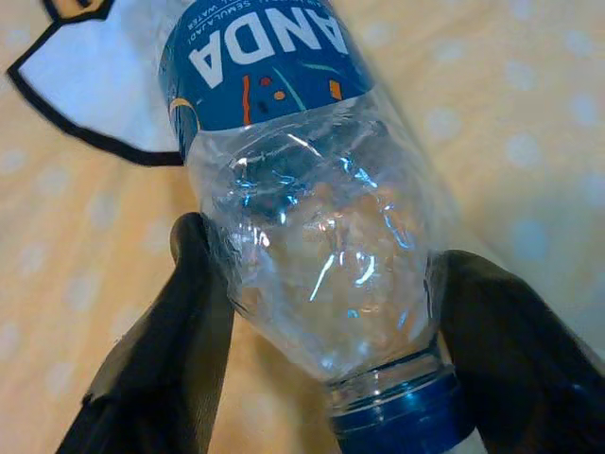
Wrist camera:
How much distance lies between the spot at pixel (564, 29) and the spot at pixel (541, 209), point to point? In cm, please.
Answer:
roughly 7 cm
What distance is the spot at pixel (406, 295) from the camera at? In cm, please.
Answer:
Close to 9 cm.
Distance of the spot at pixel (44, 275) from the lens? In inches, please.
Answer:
Its depth is about 5 in.
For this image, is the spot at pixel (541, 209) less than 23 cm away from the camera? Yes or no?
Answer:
yes
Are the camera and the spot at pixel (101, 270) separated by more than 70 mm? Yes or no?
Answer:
yes
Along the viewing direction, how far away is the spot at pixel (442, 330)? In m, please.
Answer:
0.09 m, roughly.
